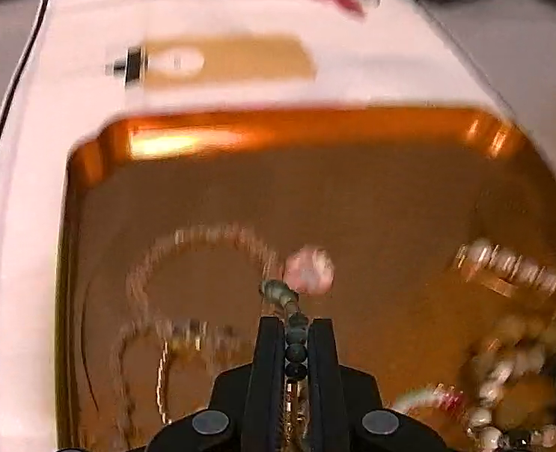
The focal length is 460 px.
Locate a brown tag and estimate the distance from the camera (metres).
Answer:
(224, 60), 0.281 metres

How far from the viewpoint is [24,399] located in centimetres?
14.7

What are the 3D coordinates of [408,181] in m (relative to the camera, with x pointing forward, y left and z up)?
(0.232, -0.067, 0.023)

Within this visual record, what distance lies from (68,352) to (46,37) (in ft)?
0.807

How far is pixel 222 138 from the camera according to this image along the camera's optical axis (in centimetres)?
23.3

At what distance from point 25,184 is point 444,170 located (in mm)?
221

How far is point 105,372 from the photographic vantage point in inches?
6.16

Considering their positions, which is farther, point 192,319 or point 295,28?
point 295,28

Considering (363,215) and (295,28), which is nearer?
(363,215)

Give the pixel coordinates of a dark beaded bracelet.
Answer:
(292,348)

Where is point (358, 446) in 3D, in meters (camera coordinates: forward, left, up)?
(0.077, -0.014, -0.041)

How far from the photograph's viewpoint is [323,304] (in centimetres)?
18.4

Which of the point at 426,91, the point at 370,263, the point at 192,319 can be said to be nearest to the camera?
the point at 192,319

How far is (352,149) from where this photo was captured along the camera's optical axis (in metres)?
0.241

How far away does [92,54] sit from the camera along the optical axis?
0.911ft

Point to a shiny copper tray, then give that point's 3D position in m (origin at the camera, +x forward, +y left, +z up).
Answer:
[300,132], at (0.239, -0.012, 0.049)

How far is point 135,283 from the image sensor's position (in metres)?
0.183

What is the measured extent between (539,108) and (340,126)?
0.167 meters

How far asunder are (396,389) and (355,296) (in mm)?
43

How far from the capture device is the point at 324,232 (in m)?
0.208
